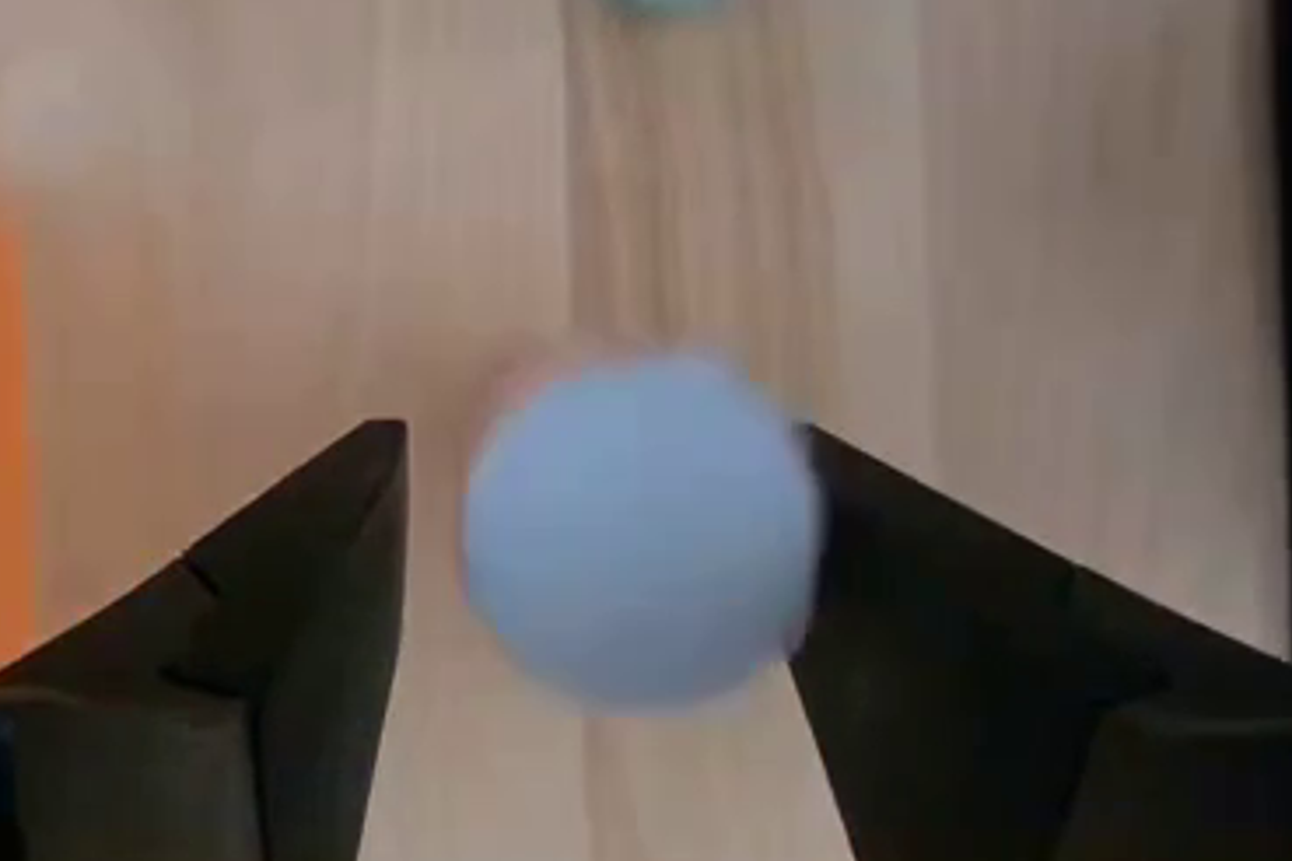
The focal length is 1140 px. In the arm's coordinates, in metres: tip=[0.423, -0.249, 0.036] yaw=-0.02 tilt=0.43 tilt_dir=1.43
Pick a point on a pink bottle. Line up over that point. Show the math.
Pink bottle: at (642, 533)
Spot straight below the gripper: (583, 493)
Error right in the image ≈ 0.001 m
Error up in the image ≈ -0.001 m
Image right, in the arm's axes = (cos(yaw), sin(yaw)) = (cos(-0.02), sin(-0.02)) = (1.000, -0.020)
Image up, in the arm's axes = (-sin(yaw), cos(yaw)) = (0.020, 1.000)
Move = error right * image right + error up * image up = 0.001 * (1.000, -0.020) + (-0.001) * (0.020, 1.000) = (0.001, -0.001) m
New position = tip + move = (0.423, -0.249) + (0.001, -0.001) = (0.424, -0.250) m
Length of the move = sqrt(0.001^2 + (-0.001)^2) = 0.001 m
Lined up already (within 0.02 m)? 0.001 < 0.02, so yes
